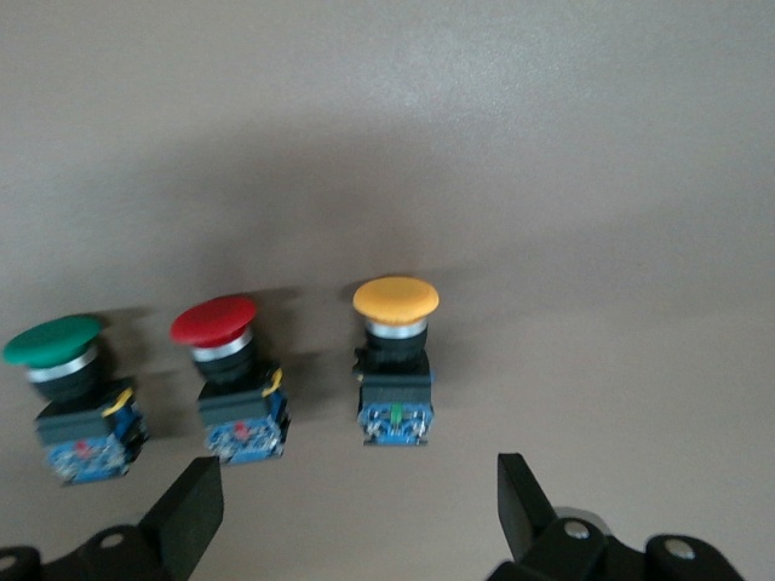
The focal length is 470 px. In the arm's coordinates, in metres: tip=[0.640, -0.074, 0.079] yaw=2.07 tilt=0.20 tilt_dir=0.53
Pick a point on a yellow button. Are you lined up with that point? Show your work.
Yellow button: pixel (396, 301)
Going straight down, the gripper lands at: (365, 380)
Gap right in the picture ≈ 0.015 m
Gap up in the picture ≈ 0.038 m
Picture right, in the arm's axes = (cos(yaw), sin(yaw)) = (cos(2.07), sin(2.07)) = (-0.479, 0.878)
Picture up, in the arm's axes = (-sin(yaw), cos(yaw)) = (-0.878, -0.479)
Move = gap right × picture right + gap up × picture up = 0.015 × (-0.479, 0.878) + 0.038 × (-0.878, -0.479) = (-0.041, -0.005) m
Goal = tip + move = (0.640, -0.074) + (-0.041, -0.005) = (0.599, -0.079) m
Distance to move = √((-0.041)² + (-0.005)²) = 0.041 m
Lined up (within 0.02 m)? 0.041 ≥ 0.02, so no
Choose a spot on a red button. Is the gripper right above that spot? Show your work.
Red button: pixel (216, 321)
Going straight down, the gripper lands at: (365, 380)
Gap right in the picture ≈ -0.068 m
Gap up in the picture ≈ 0.030 m
Picture right, in the arm's axes = (cos(yaw), sin(yaw)) = (cos(2.07), sin(2.07)) = (-0.479, 0.878)
Picture up, in the arm's axes = (-sin(yaw), cos(yaw)) = (-0.878, -0.479)
Move = gap right × picture right + gap up × picture up = -0.068 × (-0.479, 0.878) + 0.030 × (-0.878, -0.479) = (0.006, -0.074) m
Goal = tip + move = (0.640, -0.074) + (0.006, -0.074) = (0.646, -0.148) m
Distance to move = √(0.006² + (-0.074)²) = 0.074 m
Lined up (within 0.02 m)? 0.074 ≥ 0.02, so no
